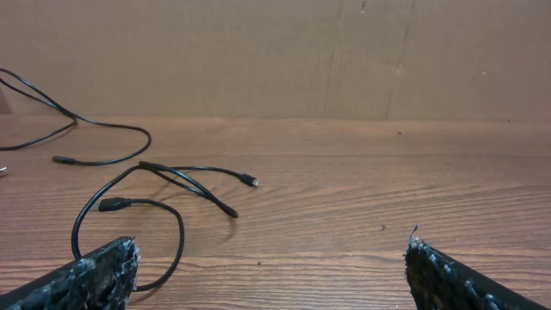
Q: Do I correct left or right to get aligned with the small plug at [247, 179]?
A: Left.
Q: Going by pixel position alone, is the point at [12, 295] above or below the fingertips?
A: Below.
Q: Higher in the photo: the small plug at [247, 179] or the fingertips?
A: The small plug at [247, 179].
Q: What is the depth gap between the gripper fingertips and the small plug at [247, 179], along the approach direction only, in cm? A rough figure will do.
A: Around 28 centimeters.
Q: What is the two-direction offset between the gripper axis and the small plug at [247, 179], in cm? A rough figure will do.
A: Left 4 centimeters / down 14 centimeters.
